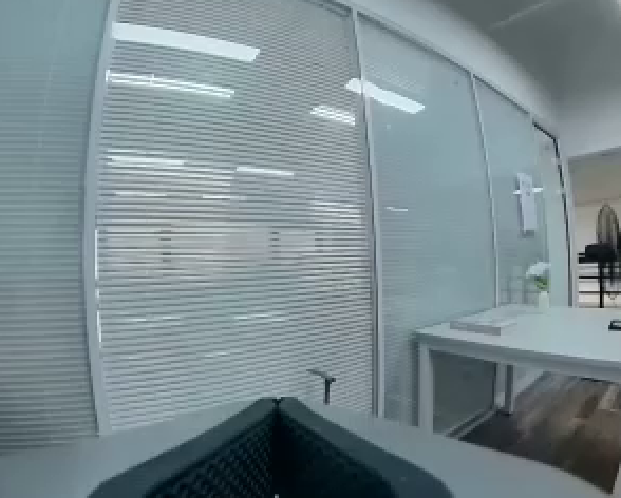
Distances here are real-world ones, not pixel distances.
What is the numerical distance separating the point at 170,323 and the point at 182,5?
3.431ft

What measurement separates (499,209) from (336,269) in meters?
1.295

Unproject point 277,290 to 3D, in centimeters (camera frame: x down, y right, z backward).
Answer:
(13.4, -10.5, -102.1)

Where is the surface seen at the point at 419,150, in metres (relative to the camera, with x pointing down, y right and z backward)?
(-0.458, 0.512, -1.435)

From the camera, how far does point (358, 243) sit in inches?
47.65

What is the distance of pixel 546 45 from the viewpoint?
2349 mm

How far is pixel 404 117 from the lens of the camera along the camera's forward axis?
4.593 feet

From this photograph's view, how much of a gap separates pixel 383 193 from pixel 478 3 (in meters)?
2.080

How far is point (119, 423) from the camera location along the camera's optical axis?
0.720 metres

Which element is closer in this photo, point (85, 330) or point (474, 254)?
point (85, 330)

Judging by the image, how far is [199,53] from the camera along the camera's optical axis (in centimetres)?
90.8

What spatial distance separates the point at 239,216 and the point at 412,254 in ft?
2.565

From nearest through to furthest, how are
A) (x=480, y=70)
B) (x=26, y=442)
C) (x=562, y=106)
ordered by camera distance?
(x=26, y=442)
(x=480, y=70)
(x=562, y=106)

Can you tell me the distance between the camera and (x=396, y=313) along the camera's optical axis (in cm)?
128.7

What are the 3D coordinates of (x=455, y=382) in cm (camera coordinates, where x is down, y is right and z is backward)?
(67.4, 74.0, -148.9)

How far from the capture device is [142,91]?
0.810m

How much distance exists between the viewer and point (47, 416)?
616 millimetres

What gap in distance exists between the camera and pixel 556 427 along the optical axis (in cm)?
141.1

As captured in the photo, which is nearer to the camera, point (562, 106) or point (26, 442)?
point (26, 442)

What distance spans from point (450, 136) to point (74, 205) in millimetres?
1695

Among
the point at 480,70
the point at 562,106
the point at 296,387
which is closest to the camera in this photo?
the point at 296,387

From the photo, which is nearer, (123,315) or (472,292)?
(123,315)

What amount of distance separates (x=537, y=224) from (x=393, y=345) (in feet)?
5.754
